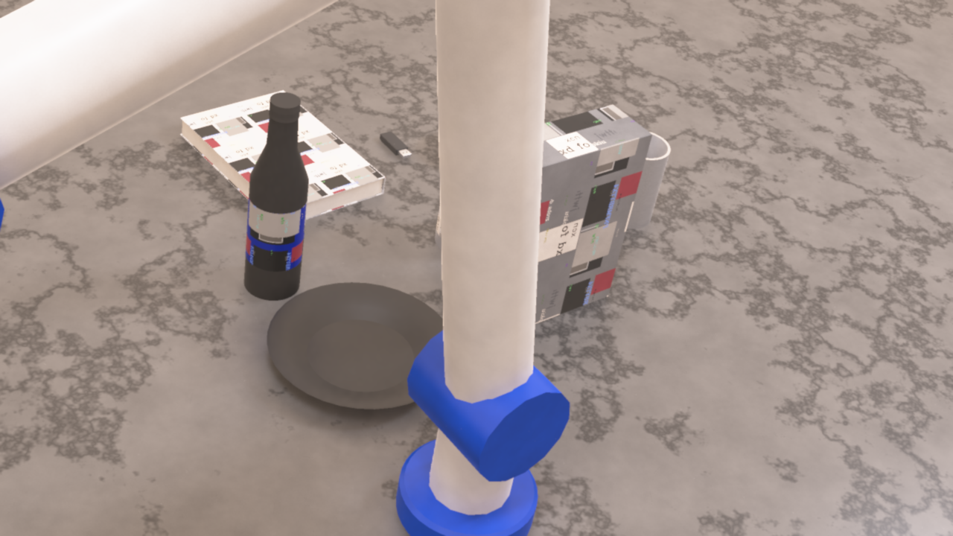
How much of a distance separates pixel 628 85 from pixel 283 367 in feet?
2.66

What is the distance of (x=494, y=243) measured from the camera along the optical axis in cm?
95.6

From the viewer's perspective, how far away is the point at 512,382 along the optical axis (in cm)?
107.0

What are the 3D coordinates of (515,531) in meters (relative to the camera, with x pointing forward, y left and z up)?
(1.167, -0.034, -0.232)

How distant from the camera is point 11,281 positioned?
1372 mm

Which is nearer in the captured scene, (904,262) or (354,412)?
(354,412)

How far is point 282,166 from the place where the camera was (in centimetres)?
131.8

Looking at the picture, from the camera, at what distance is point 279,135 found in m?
1.30

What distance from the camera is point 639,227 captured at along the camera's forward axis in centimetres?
162.0

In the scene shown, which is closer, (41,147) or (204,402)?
(41,147)

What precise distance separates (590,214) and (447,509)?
37.6 cm

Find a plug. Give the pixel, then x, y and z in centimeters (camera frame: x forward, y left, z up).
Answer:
(394, 144), at (167.0, 10.3, 15.6)

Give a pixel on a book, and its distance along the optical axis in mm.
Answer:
[319, 148], 1609 mm

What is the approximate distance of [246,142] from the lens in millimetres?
1595

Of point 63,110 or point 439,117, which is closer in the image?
point 63,110

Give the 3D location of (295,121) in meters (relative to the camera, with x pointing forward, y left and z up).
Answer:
(1.300, 0.177, 0.144)

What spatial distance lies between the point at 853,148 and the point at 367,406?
911 mm

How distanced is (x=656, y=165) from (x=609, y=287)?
17.1cm

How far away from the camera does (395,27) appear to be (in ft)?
6.34
